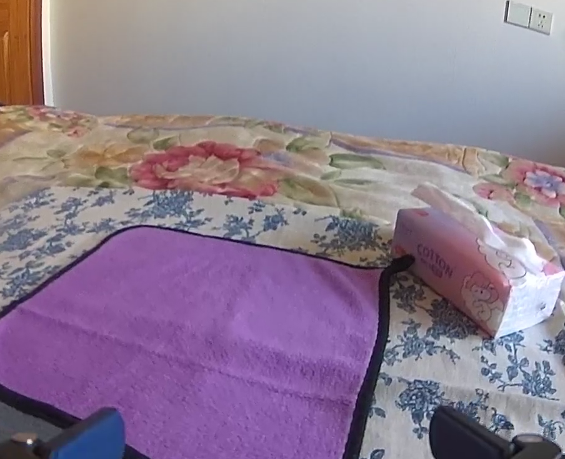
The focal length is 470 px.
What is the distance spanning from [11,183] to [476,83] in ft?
4.825

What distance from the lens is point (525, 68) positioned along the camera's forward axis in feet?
4.680

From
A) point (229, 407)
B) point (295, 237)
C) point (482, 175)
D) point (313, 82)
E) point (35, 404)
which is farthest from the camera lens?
point (313, 82)

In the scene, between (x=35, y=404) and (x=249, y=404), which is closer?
(x=35, y=404)

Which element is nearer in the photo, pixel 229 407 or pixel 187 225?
pixel 229 407

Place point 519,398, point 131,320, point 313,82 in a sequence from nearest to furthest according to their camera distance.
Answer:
point 519,398 < point 131,320 < point 313,82

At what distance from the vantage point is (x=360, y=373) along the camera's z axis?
0.295 meters

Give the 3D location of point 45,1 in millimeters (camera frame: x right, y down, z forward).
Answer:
(-1040, -1072, 1710)

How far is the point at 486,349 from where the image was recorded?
1.133 ft

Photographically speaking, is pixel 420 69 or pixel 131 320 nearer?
pixel 131 320

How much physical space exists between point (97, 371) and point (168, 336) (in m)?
0.061

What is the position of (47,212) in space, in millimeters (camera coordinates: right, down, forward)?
(-297, -31, 538)

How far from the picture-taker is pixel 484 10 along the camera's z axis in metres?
1.391

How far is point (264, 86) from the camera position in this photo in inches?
67.27

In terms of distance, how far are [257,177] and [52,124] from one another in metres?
0.548

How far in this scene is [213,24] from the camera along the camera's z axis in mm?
1653

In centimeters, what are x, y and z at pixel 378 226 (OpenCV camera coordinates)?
(11.1, -0.5, 53.3)

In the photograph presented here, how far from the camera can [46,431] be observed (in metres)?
0.211

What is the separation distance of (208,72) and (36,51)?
2.705ft

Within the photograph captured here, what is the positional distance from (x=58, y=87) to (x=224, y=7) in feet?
2.878

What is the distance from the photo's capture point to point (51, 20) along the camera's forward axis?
177.5 centimetres

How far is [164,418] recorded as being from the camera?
0.250 m

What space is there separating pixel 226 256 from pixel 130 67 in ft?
5.384
